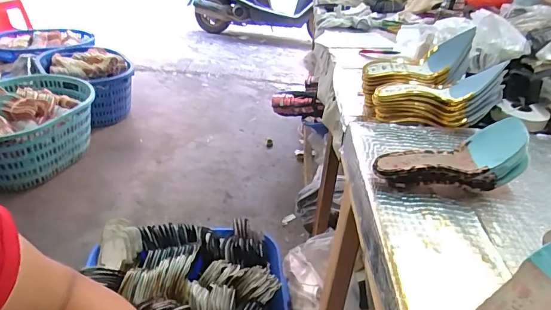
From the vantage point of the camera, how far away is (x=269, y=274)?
3.528 ft

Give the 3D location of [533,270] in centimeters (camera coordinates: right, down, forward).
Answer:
(30.5, 13.6, 45.5)

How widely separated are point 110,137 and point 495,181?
1868 millimetres

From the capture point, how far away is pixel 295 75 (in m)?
2.778

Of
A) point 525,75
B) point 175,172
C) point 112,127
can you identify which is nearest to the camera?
point 525,75

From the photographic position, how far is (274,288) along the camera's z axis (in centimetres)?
103.7

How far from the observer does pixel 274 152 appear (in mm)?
2044

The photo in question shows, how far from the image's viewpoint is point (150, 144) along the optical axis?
2037 millimetres

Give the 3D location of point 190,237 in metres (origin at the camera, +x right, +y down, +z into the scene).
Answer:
(-0.262, 0.255, 1.189)

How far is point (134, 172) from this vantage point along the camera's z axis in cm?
180.7

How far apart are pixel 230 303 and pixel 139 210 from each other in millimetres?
739

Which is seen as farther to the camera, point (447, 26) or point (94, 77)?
point (94, 77)

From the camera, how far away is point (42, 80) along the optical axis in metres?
1.916

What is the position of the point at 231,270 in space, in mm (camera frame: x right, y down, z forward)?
(-123, 321, 1079)

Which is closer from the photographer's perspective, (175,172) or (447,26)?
(447,26)

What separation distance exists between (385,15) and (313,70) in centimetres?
44.1

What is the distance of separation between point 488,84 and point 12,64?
2423 millimetres

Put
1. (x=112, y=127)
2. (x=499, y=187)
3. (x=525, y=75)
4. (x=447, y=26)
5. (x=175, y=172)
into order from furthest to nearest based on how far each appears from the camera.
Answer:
(x=112, y=127)
(x=175, y=172)
(x=447, y=26)
(x=525, y=75)
(x=499, y=187)

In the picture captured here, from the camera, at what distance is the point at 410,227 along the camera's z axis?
516 millimetres

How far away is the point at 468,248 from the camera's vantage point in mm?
485

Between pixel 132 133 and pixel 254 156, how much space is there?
2.214 feet

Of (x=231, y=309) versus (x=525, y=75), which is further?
(x=231, y=309)

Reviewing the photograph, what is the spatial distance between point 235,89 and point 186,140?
0.760 m
